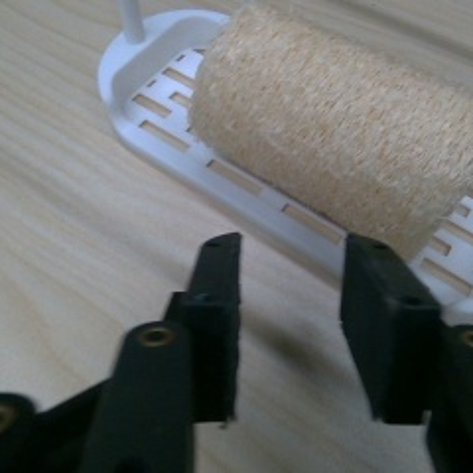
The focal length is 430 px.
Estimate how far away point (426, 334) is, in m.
0.071
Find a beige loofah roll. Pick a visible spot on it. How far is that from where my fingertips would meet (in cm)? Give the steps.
Where the fingertips would meet: at (283, 261), depth ≈ 11.2 cm
Beige loofah roll: at (361, 135), depth ≈ 10.7 cm
Forward = object depth - fingertip depth = 10.7 - 11.2 = -0.5 cm
Right of the fingertips ≈ 1.9 cm
Down from the fingertips ≈ -3.2 cm
Distance = sqrt(forward^2 + right^2 + down^2) = sqrt((-0.5)^2 + 1.9^2 + (-3.2)^2) = 3.8 cm
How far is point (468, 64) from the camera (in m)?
0.184
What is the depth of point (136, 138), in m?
0.153
